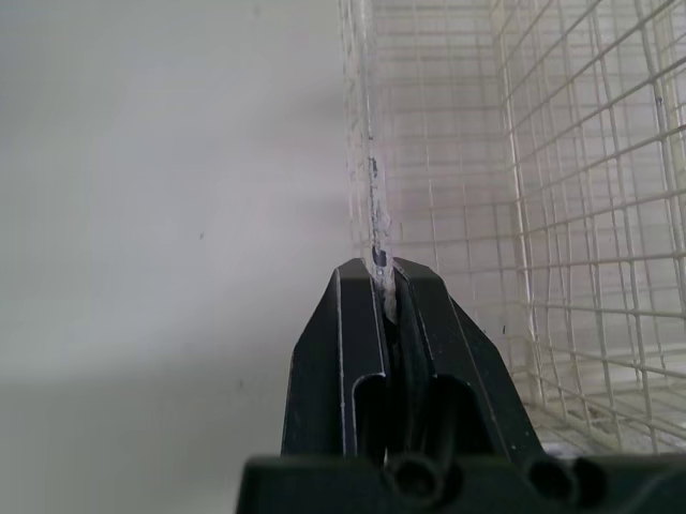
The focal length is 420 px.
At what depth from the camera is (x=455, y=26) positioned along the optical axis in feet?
0.715

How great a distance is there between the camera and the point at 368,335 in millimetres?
66

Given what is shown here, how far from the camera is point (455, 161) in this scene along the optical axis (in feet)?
0.690

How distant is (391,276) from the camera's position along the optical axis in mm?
80

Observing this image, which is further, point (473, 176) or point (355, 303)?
point (473, 176)

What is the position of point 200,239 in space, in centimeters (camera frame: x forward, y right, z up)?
(19.3, -6.4, 1.0)

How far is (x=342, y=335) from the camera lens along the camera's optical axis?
0.216 feet

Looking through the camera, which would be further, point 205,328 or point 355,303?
point 205,328

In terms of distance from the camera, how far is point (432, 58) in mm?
216

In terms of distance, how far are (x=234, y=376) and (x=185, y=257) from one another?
0.190 feet

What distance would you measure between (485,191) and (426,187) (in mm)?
30

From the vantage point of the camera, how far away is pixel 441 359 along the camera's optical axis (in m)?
0.063

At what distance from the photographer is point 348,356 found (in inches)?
2.48

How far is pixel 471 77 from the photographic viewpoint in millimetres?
215

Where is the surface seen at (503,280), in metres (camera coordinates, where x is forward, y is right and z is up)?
(0.202, 0.078, -0.010)

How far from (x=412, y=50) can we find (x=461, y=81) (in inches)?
1.19

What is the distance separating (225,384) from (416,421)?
0.458 ft

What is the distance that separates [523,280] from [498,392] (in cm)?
15.4

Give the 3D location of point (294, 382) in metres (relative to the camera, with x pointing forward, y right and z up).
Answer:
(0.062, -0.007, -0.018)

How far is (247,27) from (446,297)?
0.624ft
